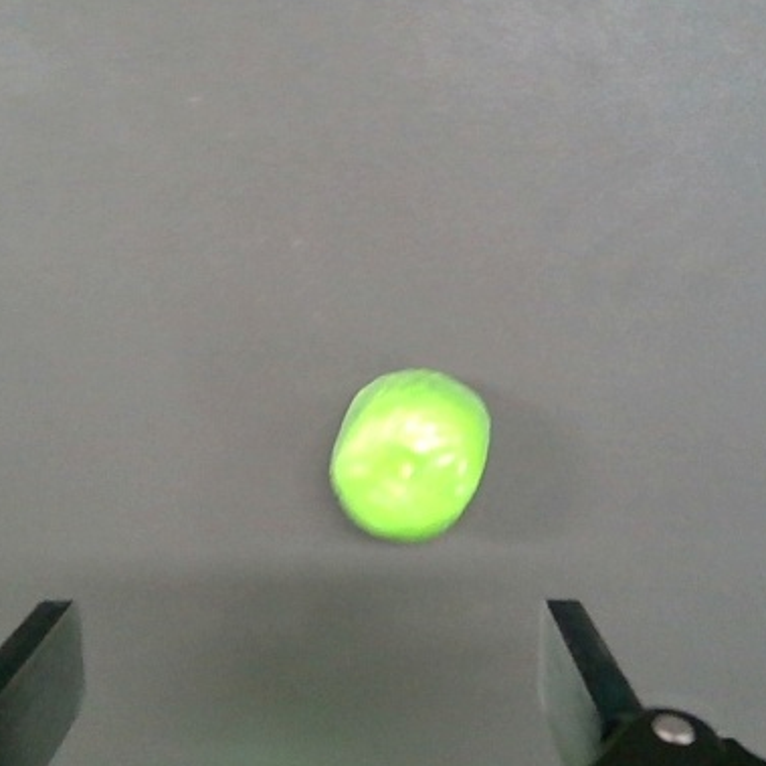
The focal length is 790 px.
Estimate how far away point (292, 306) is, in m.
0.39
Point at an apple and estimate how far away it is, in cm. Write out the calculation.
Location: (407, 453)
Edge pixels: (382, 539), (438, 372)
Size in pixels = sqrt((438 - 382)^2 + (539 - 372)^2) = 176 px
True size: about 7.5 cm
Depth = focal length * true size / size in pixels = 790 * 7.5 / 176 = 33.7 cm
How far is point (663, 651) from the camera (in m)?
0.38
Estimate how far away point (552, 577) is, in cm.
38.0
